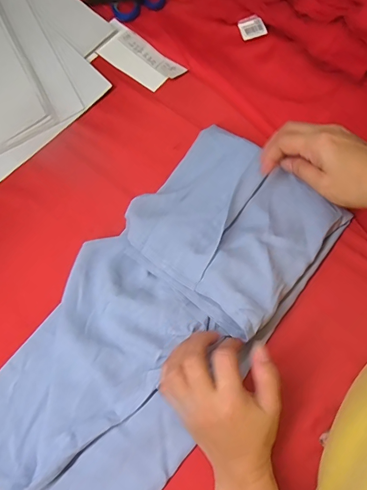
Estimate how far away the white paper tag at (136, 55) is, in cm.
50.5
